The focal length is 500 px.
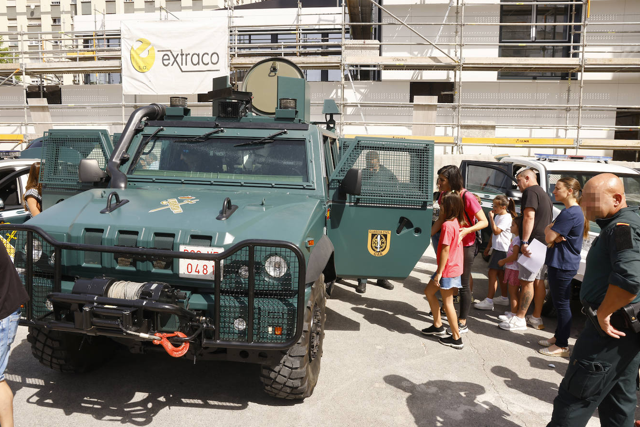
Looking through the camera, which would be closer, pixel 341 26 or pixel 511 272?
pixel 511 272

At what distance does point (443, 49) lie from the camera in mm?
15857

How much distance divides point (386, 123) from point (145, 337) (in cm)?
1313

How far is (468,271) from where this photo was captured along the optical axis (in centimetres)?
575

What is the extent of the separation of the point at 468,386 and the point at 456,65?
12325 mm

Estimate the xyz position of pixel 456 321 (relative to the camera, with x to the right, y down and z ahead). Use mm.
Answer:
(1403, 1107, 5195)

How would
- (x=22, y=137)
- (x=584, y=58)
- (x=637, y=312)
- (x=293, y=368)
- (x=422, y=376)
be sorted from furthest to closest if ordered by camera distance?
(x=22, y=137) > (x=584, y=58) > (x=422, y=376) > (x=293, y=368) > (x=637, y=312)

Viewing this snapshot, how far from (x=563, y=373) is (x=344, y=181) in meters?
2.71

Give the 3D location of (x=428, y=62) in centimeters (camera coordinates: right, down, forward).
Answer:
(319, -444, 1485)

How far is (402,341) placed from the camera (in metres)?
5.39

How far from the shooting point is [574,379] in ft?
9.65

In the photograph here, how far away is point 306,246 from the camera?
142 inches

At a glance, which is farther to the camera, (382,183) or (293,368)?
(382,183)

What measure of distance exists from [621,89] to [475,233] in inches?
519

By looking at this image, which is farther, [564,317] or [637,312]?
[564,317]

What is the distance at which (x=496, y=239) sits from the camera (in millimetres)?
6486

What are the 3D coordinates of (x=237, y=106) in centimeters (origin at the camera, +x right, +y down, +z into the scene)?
(-86, -112, 525)

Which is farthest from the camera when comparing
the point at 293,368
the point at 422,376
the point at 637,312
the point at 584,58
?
the point at 584,58

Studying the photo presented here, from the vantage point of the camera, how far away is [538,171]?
749 centimetres

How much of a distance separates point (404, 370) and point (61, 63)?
16952mm

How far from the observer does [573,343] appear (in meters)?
5.51

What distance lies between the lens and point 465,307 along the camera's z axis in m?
5.63

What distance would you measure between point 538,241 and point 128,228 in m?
4.51
